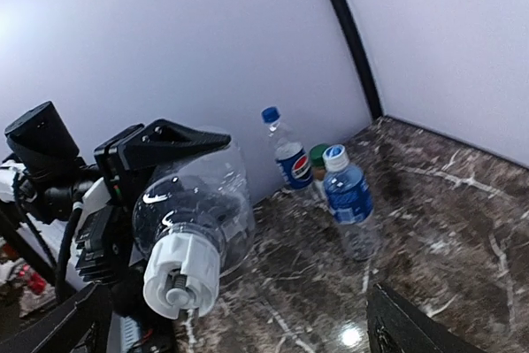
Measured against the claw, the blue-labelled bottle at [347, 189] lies right.
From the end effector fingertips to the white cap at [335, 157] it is 32 cm.
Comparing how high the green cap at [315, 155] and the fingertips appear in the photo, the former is higher.
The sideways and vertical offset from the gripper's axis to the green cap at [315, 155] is 12 cm to the right and 13 cm down.
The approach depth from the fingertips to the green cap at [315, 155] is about 37 cm.
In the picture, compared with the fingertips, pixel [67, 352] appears lower.
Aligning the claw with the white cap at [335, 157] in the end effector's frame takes 13 cm to the right and 9 cm down.
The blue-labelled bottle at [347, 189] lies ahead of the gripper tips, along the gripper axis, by 27 cm.
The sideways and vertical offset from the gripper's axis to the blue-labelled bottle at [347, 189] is 15 cm to the right and 13 cm down.
